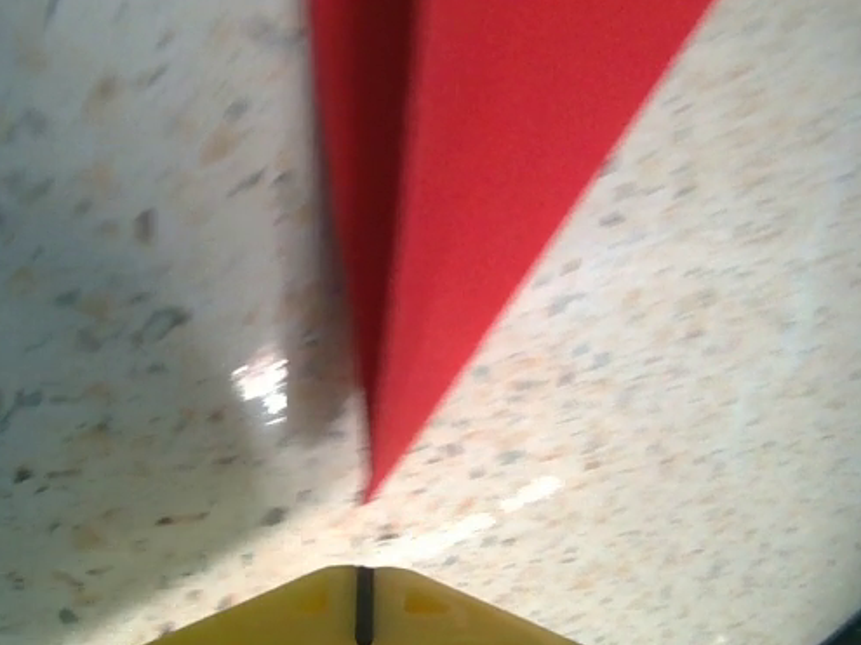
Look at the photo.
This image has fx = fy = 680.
(1) How much approach distance remains between the fingertips and the red paper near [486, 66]?
Solution: 3.5 centimetres
(2) From the wrist camera view, is the red paper on the gripper's left side?
Solution: no
